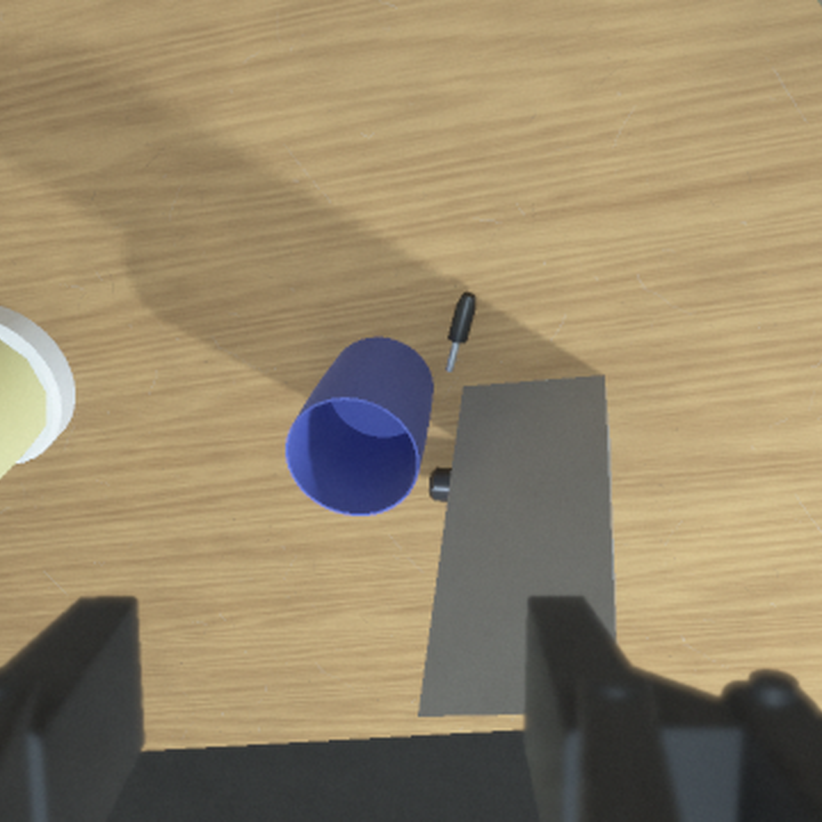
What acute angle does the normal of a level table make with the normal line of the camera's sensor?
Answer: 29 degrees
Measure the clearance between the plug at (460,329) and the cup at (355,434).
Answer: 0.9 cm
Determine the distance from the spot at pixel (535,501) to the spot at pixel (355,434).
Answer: 12.5 cm
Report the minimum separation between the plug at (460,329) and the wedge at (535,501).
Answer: 1.3 cm
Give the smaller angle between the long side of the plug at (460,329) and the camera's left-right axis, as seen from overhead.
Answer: 77 degrees
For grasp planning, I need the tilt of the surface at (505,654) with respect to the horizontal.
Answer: 80 degrees
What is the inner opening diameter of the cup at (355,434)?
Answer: 6.0 cm
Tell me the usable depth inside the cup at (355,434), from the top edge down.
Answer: 6.9 cm
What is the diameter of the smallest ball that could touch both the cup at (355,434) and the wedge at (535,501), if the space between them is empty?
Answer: 1.4 cm
